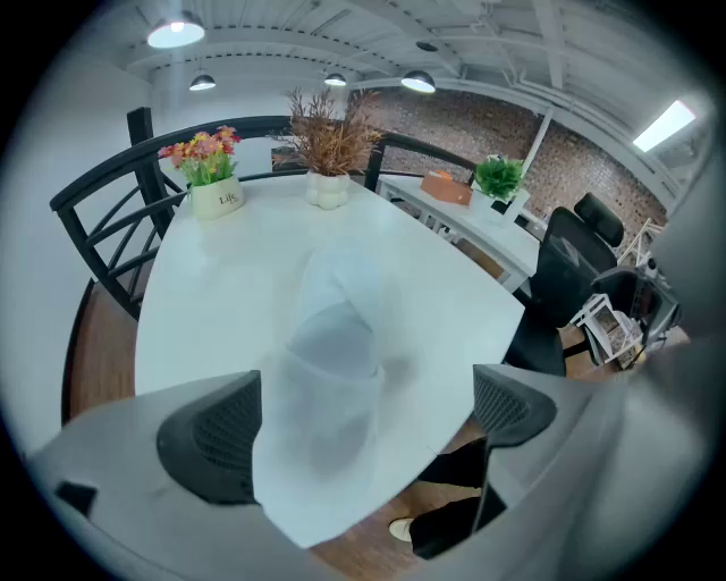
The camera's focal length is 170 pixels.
Q: Camera-to-pale slipper near <330, 364> range?
A: 16.8 centimeters.
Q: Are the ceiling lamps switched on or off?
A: switched on
Q: Please estimate how far point <382, 300> lies from point <410, 252>.
A: Roughly 14.6 centimeters.
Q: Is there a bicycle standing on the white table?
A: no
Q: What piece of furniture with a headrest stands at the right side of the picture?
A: a black office chair
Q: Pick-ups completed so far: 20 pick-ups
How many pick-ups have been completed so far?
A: 20 pick-ups
